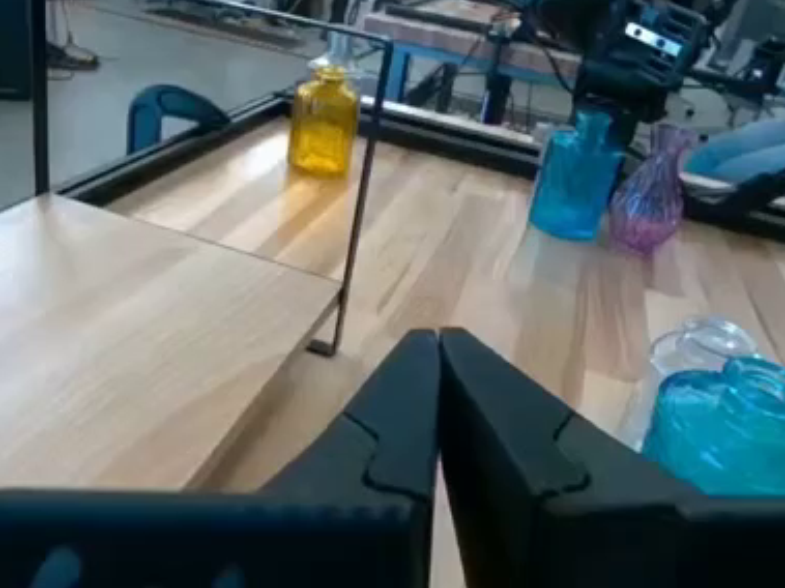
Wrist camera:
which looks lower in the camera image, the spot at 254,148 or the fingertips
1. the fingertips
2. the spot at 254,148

1

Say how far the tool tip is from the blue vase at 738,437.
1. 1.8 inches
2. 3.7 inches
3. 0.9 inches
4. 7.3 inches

4

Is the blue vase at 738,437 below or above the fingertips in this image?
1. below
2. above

1

